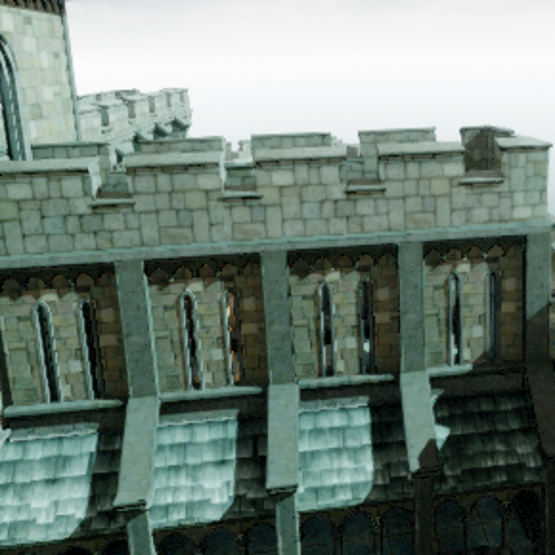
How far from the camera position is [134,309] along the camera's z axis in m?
15.2

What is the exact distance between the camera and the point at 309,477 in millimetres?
15491

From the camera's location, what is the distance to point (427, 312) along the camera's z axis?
49.6 feet

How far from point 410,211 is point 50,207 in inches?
312

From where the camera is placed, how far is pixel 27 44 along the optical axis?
17383mm

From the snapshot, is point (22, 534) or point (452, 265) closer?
point (452, 265)

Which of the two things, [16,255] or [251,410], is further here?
[251,410]

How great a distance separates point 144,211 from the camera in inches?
569

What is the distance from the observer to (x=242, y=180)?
1753 centimetres

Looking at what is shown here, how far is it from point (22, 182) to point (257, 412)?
7.53m

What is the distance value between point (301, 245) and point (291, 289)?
4.00ft

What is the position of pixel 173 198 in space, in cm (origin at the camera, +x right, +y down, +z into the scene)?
(-222, -186, 1432)

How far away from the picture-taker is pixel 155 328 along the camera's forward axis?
51.3ft

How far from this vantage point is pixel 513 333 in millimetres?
15191

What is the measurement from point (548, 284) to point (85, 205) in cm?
1094

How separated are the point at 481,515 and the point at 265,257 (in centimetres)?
1064

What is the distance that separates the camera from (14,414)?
1633cm

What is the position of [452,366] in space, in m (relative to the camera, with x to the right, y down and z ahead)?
(4.49, 2.22, 15.52)

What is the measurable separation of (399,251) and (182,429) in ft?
22.0

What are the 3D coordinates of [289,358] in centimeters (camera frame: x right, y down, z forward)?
(42, 185, 1545)
